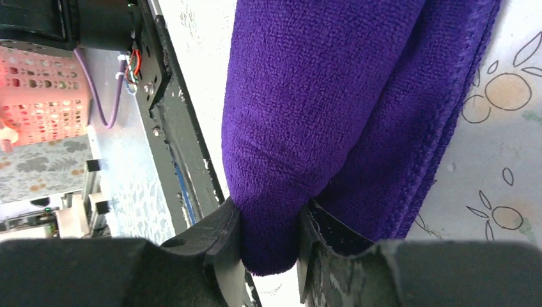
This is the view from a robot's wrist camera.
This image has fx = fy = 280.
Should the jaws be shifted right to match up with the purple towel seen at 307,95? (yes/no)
Yes

